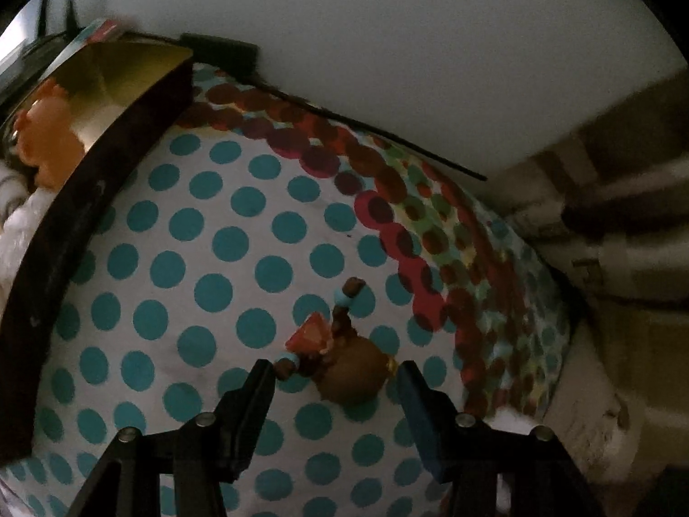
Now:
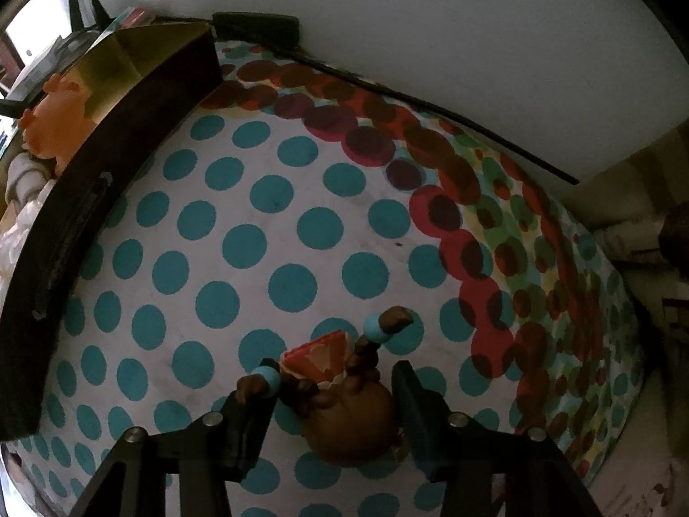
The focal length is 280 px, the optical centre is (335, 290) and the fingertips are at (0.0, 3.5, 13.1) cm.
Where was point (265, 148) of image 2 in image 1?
[238, 163]
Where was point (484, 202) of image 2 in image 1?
[410, 201]
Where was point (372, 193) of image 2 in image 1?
[325, 198]
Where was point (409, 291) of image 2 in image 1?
[361, 269]
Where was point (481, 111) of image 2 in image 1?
[403, 126]
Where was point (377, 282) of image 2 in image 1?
[336, 264]
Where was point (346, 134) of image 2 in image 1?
[301, 152]
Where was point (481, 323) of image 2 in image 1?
[418, 290]
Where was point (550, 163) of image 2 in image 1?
[462, 165]
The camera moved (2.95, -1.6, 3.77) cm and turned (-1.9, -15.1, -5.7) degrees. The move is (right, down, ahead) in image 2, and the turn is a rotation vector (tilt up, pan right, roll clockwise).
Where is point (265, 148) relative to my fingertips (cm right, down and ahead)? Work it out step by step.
In image 1: (238, 163)
Lens distortion: large, but it has little effect on this depth
Without the rotation = (238, 163) rotated by (1.9, 15.1, 5.7) degrees = (327, 153)
Disparity in x = 327 - 265 = 62 px
Pixels from centre = 327 - 335 = -8 px
Depth = (focal length * move right - pixels from centre * move ahead) / disparity = (280 * 2.95 - (-8) * 3.77) / 62 = (826 - (-30.16)) / 62 = 856.16 / 62 = 13.8 cm
Right of the camera: about -3.9 cm
Down from the camera: about -8.0 cm
From the fingertips = (right, down, depth) - fingertips = (-3.9, -8.0, 13.8) - (0.0, 3.5, 13.1) = (-3.9, -11.5, 0.7) cm
If I closed now, would that point be between the fingertips? no
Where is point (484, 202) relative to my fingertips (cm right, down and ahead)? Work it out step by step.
In image 1: (410, 201)
Lens distortion: too large to triangulate
Depth by eye: about 15.5 cm
Right of the camera: about 9.6 cm
Down from the camera: about -5.7 cm
From the fingertips = (right, down, depth) - fingertips = (9.6, -5.7, 15.5) - (0.0, 3.5, 13.1) = (9.6, -9.2, 2.4) cm
If I closed now, would that point be between the fingertips? no
